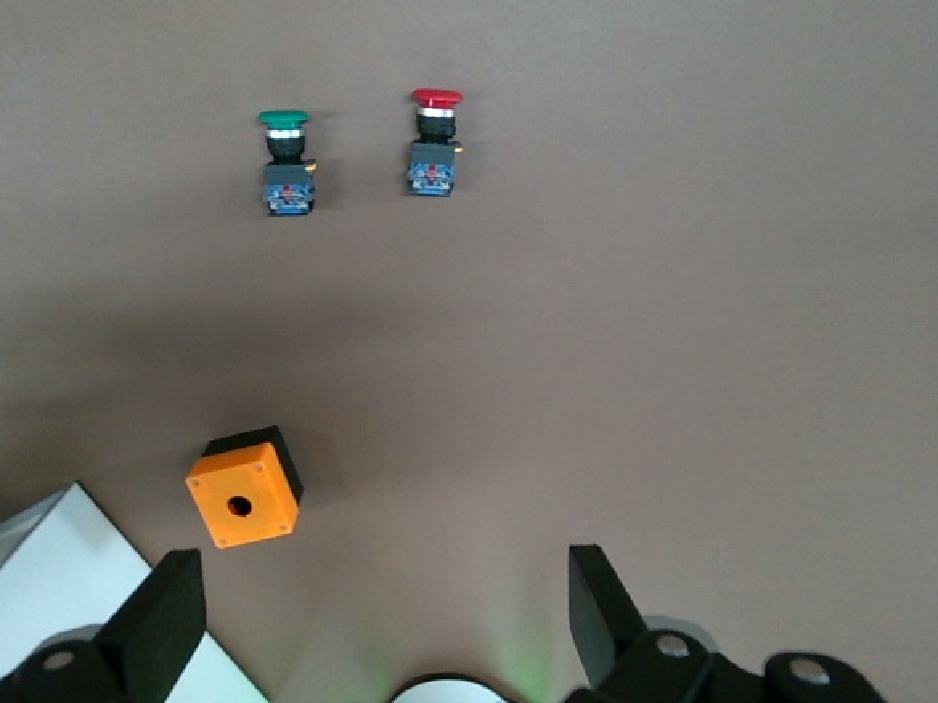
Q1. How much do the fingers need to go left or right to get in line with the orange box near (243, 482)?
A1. 14.5 cm left.

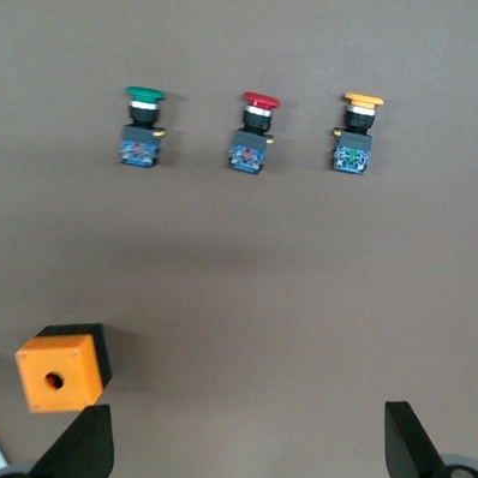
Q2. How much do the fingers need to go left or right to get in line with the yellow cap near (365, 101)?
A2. 10.0 cm right.

